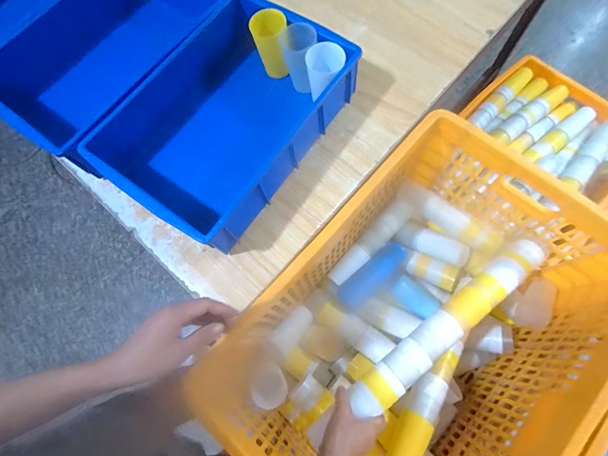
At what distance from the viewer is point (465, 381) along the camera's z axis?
81.0 centimetres

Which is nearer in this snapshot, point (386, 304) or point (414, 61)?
point (414, 61)

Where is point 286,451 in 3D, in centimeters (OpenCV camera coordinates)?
(-3.0, 38.1, 59.0)

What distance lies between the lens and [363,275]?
0.812 m

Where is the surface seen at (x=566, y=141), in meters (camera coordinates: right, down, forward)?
(0.836, -0.275, 1.054)

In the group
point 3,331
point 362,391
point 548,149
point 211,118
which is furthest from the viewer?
point 3,331

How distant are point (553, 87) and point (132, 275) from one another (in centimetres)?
167.2

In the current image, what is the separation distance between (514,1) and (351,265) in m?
0.682

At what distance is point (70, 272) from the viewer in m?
1.400

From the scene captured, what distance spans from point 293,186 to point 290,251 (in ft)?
0.381

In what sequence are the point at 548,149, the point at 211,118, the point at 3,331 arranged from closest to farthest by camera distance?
1. the point at 211,118
2. the point at 548,149
3. the point at 3,331

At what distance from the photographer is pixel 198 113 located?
0.648m

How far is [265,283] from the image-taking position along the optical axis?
54.8 cm

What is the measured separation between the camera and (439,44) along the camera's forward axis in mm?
695

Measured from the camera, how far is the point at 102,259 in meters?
1.406

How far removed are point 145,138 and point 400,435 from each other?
0.699 m

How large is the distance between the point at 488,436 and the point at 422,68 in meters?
0.701

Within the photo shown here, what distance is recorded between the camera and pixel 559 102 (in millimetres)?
1091

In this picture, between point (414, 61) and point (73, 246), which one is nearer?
point (414, 61)

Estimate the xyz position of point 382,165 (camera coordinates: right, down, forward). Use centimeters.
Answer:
(14.0, -11.0, 59.3)

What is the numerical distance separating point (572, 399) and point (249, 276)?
0.518 meters

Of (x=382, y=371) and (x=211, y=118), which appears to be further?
(x=211, y=118)

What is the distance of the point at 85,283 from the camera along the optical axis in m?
1.375
